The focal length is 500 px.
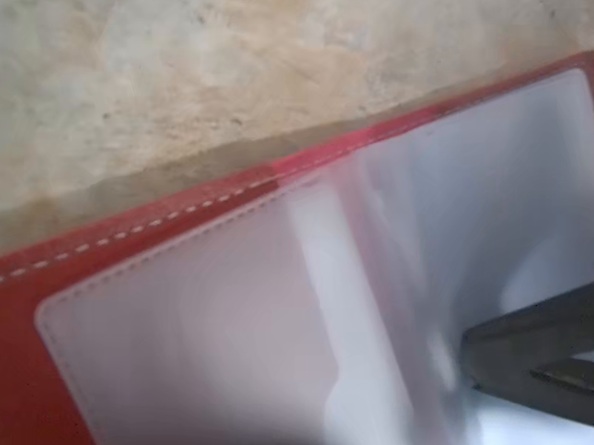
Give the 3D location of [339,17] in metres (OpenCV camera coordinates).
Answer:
(0.009, -0.039, 0.102)

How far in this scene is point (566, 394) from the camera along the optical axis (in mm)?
101

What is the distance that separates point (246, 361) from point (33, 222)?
4.3cm

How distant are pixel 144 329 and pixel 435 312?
63 millimetres

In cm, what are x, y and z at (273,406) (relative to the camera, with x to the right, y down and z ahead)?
(-0.4, 3.4, 9.8)

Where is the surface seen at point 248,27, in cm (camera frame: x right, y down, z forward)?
(-0.9, -3.4, 9.5)

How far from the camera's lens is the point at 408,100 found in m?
0.109

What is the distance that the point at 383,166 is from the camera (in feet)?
0.351

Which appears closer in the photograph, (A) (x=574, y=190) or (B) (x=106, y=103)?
(B) (x=106, y=103)

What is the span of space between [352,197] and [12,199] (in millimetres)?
60

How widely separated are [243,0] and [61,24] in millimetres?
31

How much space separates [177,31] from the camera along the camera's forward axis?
91mm

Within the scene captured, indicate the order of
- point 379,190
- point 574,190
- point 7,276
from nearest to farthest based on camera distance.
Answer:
point 7,276 < point 379,190 < point 574,190

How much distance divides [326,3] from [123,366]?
75 mm

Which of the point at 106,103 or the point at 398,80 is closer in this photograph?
the point at 106,103

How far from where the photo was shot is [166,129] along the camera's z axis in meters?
0.090

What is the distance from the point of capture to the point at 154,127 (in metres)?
0.090

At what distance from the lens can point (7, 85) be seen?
0.082 meters

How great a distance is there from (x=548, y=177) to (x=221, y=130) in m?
0.085

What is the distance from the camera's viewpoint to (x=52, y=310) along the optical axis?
8.4cm

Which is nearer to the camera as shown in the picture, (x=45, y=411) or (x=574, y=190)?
(x=45, y=411)

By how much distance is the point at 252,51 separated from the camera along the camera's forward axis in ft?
0.314

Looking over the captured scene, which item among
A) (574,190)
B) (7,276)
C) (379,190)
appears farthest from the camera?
(574,190)
